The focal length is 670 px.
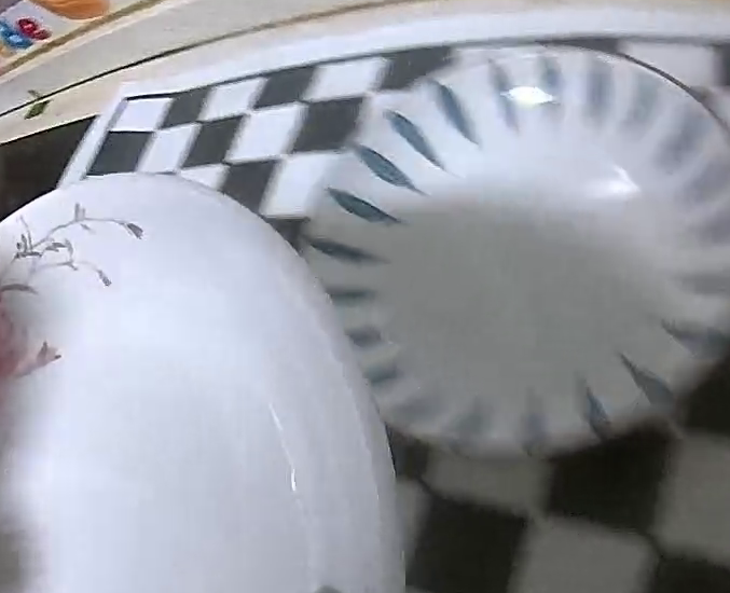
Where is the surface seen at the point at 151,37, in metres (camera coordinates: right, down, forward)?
(-0.166, -0.218, 0.494)

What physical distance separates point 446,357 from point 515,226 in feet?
0.211

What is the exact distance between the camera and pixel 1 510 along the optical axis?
0.622 feet

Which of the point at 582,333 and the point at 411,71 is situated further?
the point at 411,71

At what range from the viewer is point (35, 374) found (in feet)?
0.643

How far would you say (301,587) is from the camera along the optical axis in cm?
12.6

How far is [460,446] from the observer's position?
243 mm

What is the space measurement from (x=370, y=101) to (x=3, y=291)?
22.4cm

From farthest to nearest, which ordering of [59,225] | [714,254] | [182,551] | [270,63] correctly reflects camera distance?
[270,63], [714,254], [59,225], [182,551]

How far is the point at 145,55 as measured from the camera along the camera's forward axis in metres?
0.519

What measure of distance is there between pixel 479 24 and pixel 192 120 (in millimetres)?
203

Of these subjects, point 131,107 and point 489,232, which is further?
point 131,107

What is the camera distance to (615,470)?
21.4 centimetres

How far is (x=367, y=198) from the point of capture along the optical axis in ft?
1.043

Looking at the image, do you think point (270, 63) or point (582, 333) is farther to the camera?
point (270, 63)

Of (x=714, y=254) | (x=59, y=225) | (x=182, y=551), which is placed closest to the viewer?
(x=182, y=551)

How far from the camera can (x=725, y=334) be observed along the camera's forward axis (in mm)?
215

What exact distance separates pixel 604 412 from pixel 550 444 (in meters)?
0.023

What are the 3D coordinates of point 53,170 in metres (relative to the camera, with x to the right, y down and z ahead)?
(-0.252, -0.115, 0.505)

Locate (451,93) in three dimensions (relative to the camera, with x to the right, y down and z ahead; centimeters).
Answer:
(4.1, -9.9, 31.0)

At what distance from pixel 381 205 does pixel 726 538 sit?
0.683ft

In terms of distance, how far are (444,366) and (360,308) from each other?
5.0 cm

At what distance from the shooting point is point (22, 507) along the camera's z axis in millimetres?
186
